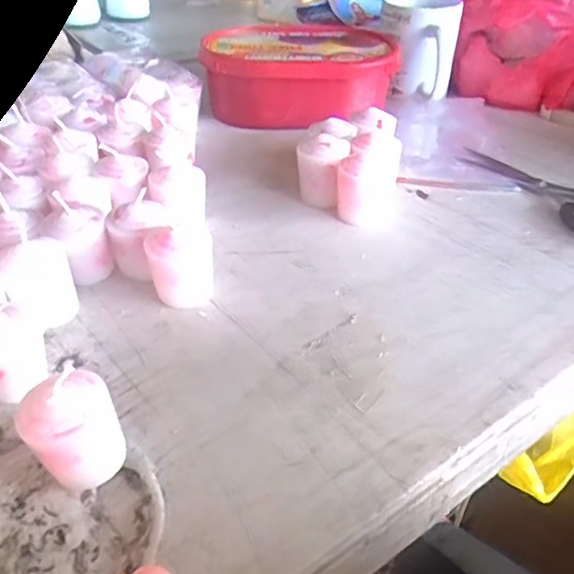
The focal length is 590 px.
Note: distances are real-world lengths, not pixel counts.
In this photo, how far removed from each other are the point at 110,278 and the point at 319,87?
29.4 cm

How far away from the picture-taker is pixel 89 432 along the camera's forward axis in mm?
256

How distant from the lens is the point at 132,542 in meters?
0.254

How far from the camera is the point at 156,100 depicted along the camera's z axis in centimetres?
53.2

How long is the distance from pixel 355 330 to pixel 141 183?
0.190 m

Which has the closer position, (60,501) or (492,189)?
(60,501)

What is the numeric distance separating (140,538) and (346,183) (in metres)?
0.269

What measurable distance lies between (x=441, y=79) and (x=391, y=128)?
0.820 ft

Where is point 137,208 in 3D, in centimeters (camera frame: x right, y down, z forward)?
(-9.4, -4.9, 37.2)

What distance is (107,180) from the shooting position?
41.3cm

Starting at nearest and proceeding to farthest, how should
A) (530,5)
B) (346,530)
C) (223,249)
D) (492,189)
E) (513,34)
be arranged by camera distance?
(346,530) < (223,249) < (492,189) < (530,5) < (513,34)

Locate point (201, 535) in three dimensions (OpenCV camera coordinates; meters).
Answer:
(-0.036, 0.105, 0.250)

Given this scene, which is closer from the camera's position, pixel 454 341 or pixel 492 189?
pixel 454 341

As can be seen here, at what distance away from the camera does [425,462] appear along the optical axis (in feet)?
0.924

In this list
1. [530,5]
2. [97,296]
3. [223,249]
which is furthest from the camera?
[530,5]

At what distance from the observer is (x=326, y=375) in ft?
1.049

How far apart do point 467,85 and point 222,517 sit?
1.926 ft

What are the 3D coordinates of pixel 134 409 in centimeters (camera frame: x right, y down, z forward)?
(-7.8, 6.3, 30.3)

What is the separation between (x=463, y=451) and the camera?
0.947 ft

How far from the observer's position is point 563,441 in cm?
44.6

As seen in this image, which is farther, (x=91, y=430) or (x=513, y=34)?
(x=513, y=34)

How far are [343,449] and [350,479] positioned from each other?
1.5 cm

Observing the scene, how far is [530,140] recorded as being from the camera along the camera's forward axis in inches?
21.86
